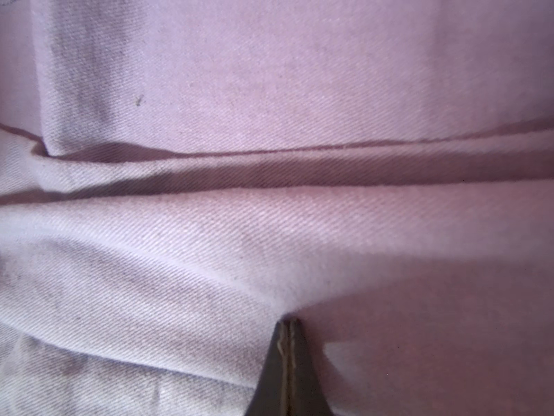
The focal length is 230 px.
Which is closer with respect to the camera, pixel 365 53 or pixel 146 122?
pixel 365 53

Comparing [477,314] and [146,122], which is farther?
[146,122]

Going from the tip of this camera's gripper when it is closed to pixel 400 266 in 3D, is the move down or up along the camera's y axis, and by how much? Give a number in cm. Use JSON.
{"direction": "up", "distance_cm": 3.0}

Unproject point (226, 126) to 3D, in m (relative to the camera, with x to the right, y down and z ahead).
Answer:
(-0.020, -0.031, 0.094)

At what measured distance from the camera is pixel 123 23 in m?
0.10

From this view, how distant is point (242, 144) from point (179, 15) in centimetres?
6.0

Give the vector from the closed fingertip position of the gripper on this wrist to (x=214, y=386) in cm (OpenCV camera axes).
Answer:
(-3.0, 2.1, 0.4)

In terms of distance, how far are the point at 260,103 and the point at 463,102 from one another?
0.07 meters

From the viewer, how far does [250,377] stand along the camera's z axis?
95 millimetres

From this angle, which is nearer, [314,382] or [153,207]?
[314,382]

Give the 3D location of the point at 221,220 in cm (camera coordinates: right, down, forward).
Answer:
(-2.0, 0.4, 8.5)

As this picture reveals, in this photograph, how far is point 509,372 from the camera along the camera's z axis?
0.248ft

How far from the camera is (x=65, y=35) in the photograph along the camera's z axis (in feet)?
0.32

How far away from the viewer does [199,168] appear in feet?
0.32

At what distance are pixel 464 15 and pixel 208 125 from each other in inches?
3.84

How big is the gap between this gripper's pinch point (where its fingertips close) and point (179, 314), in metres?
0.04

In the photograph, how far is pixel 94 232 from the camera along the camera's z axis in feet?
0.32

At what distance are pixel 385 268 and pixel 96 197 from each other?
0.387ft

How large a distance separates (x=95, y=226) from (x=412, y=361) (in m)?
0.13

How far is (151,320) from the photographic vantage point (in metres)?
0.10

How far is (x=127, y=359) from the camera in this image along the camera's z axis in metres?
0.10

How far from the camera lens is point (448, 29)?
7.6 cm

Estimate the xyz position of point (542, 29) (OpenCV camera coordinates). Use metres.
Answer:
(0.084, -0.053, 0.070)

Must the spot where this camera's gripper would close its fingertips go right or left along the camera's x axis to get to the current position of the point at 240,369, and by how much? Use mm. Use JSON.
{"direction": "left", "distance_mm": 18}

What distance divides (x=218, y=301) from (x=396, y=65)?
0.11m
